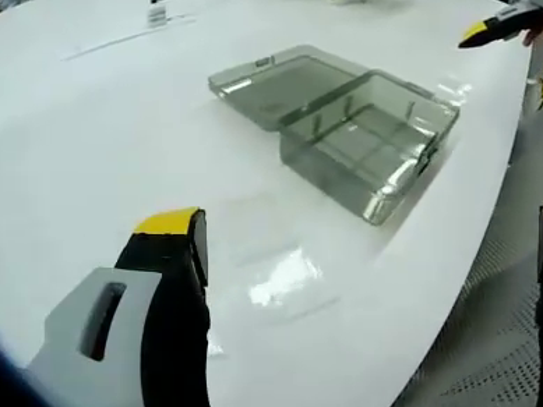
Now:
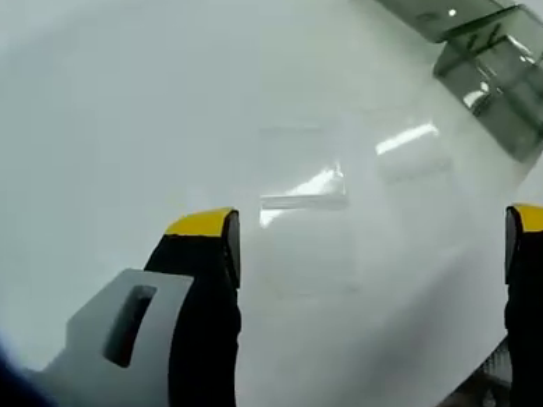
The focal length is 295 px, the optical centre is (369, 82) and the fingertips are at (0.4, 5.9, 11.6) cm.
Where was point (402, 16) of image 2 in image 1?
[247, 112]
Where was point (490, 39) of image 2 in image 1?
[346, 113]
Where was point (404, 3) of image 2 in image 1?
[249, 99]
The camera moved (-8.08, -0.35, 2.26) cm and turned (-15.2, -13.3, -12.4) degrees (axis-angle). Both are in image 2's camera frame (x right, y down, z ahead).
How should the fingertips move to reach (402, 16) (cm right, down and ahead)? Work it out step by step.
In image 1: (247, 112)
Lens distortion: too large to triangulate
Estimated depth ≈ 25.7 cm
Right of the camera ≈ 2.9 cm
Down from the camera ≈ -5.9 cm
Offset = (right, down, depth) − fingertips = (2.9, -5.9, 25.7) − (0.4, 5.9, 11.6) = (2.5, -11.8, 14.1) cm
Is that point where the fingertips would close? no
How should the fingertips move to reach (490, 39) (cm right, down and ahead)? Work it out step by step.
In image 1: (346, 113)
Lens distortion: too large to triangulate
Estimated depth ≈ 30.9 cm
Right of the camera ≈ 13.6 cm
Down from the camera ≈ -4.8 cm
Offset = (right, down, depth) − fingertips = (13.6, -4.8, 30.9) − (0.4, 5.9, 11.6) = (13.2, -10.7, 19.3) cm
Is that point where the fingertips would close? no
